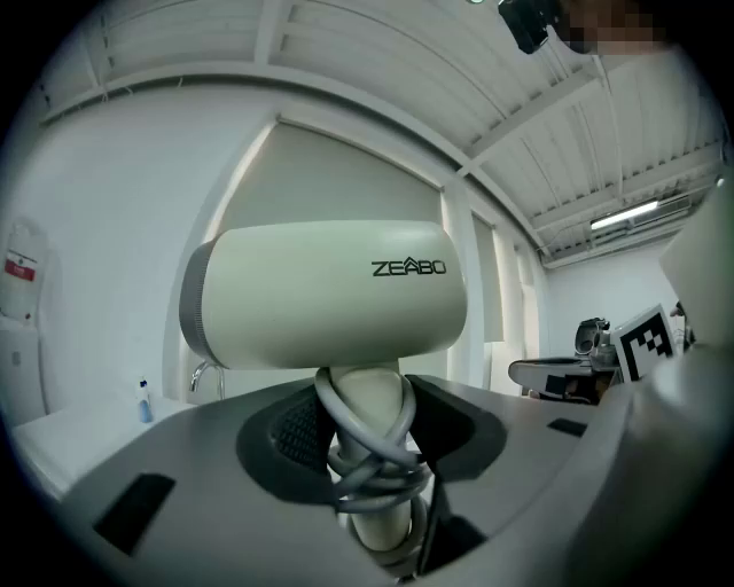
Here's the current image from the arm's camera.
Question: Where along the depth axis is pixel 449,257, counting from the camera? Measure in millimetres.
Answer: Roughly 75 mm.

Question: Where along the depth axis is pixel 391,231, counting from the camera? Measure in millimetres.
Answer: Roughly 74 mm.

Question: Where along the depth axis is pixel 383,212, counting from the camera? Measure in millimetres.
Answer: Roughly 1094 mm.

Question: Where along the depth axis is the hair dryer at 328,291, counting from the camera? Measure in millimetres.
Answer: Roughly 63 mm.

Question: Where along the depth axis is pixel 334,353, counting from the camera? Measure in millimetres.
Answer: Roughly 70 mm.

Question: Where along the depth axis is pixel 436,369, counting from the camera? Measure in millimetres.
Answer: Roughly 1106 mm.

